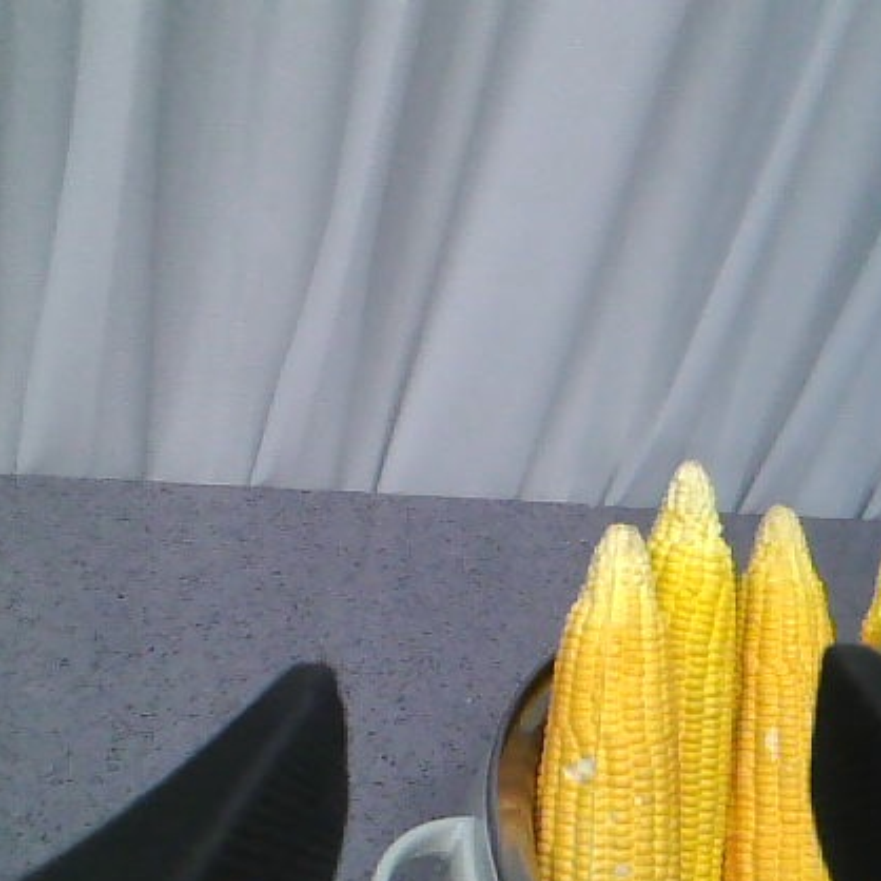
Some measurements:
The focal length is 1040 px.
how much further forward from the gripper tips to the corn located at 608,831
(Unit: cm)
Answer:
About 17.0 cm
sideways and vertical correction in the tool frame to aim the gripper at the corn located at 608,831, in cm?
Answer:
1.2 cm to the right / 16.3 cm down
